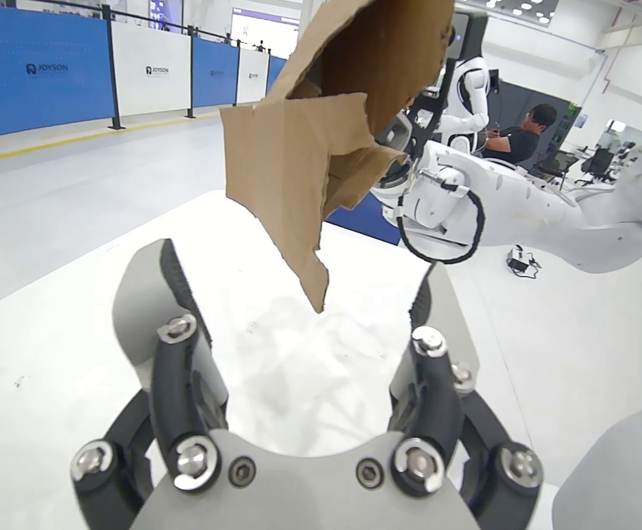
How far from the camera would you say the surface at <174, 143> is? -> The distance between the lens and the surface at <174, 143> is 122.2 inches.
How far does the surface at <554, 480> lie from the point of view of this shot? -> The photo places the surface at <554, 480> at a depth of 42.8 inches.
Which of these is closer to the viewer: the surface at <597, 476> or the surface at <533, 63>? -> Comparing the surface at <597, 476> with the surface at <533, 63>, the nearer to the camera is the surface at <597, 476>.
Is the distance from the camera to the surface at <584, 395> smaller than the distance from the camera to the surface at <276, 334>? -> no
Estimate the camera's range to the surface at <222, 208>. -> The surface at <222, 208> sits 27.7 inches from the camera.
